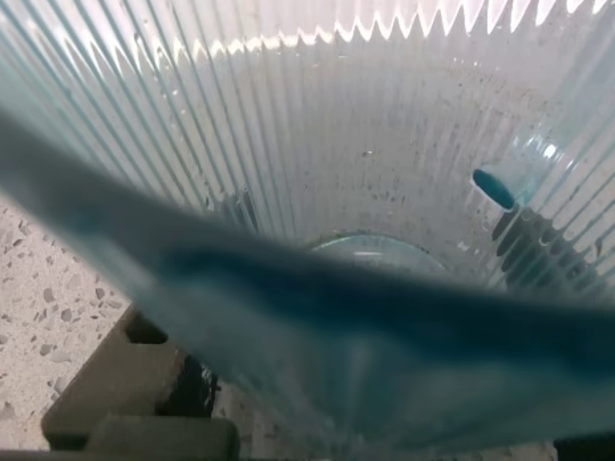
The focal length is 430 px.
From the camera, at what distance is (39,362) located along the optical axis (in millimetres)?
119

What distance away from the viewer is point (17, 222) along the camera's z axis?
5.66 inches

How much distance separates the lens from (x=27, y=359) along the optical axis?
0.120 metres

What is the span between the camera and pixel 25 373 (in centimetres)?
11.7

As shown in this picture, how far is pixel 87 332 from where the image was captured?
0.405ft

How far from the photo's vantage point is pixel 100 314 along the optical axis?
0.127 metres

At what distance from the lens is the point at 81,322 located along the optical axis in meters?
0.125

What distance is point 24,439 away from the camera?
0.109m

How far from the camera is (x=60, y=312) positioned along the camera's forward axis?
12.7cm
